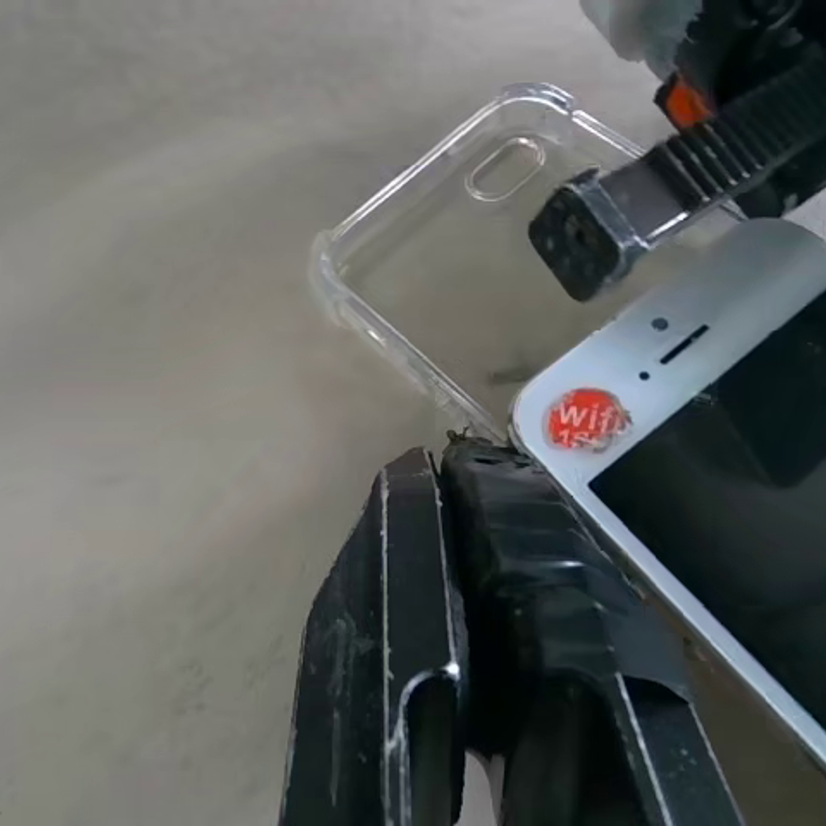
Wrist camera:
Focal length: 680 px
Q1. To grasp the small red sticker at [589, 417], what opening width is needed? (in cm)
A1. Probably around 1.2 centimetres.

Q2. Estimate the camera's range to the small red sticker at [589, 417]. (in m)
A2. It's roughly 0.096 metres from the lens.

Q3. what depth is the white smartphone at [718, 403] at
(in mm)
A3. The camera is 95 millimetres from the white smartphone at [718, 403].

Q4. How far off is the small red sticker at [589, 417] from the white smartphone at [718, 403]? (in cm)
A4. I get 1.8 centimetres.

